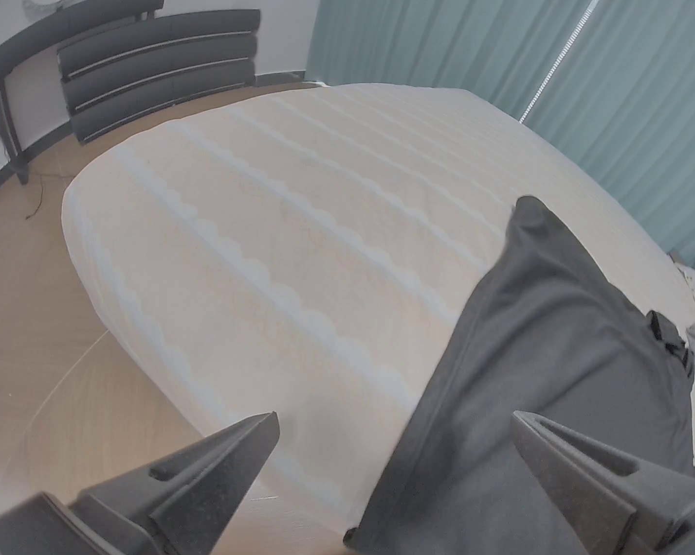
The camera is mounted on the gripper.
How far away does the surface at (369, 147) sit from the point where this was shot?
Around 31.2cm.
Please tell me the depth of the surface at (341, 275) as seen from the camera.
Around 18.3cm.
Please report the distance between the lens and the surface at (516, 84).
Around 99.7cm.
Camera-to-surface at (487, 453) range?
Around 12.1cm.
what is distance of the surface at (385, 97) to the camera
Around 49.4cm.
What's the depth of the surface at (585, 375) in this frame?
Around 16.1cm.
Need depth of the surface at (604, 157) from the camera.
Around 87.7cm.
